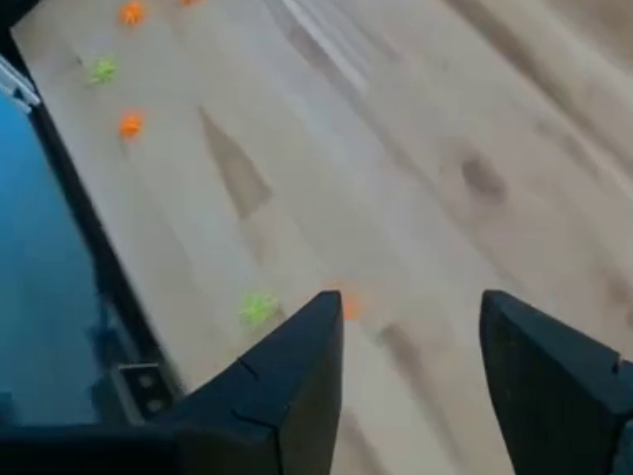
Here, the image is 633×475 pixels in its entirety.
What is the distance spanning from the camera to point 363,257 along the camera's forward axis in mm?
358

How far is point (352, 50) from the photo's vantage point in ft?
1.299

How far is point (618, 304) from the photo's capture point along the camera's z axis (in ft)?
0.942

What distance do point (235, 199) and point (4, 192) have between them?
0.249m

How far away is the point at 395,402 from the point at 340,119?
0.197 meters

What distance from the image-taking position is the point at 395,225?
0.352 meters

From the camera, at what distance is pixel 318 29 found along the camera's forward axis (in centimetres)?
41.2

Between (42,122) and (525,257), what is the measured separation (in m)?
0.445

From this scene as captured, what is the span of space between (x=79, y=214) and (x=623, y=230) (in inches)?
16.32

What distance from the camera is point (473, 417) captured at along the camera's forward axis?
30.8cm

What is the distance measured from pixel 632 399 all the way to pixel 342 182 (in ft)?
1.052

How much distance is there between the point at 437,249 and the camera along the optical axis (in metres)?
0.338

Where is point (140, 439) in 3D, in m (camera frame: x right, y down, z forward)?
(-0.011, 0.013, 0.037)

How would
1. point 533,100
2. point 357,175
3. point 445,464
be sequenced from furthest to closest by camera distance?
1. point 357,175
2. point 533,100
3. point 445,464

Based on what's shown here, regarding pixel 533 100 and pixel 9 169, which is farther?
pixel 9 169

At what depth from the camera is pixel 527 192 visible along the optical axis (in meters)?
0.321

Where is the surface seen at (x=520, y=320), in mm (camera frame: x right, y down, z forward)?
(34, 14, 87)

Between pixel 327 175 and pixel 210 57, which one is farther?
pixel 210 57

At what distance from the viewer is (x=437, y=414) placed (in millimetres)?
317

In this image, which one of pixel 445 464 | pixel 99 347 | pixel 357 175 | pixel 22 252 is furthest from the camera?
pixel 22 252

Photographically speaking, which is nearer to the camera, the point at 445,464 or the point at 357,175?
the point at 445,464

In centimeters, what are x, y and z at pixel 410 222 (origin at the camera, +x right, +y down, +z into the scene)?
(6.2, -1.0, 34.9)

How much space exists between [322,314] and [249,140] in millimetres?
339
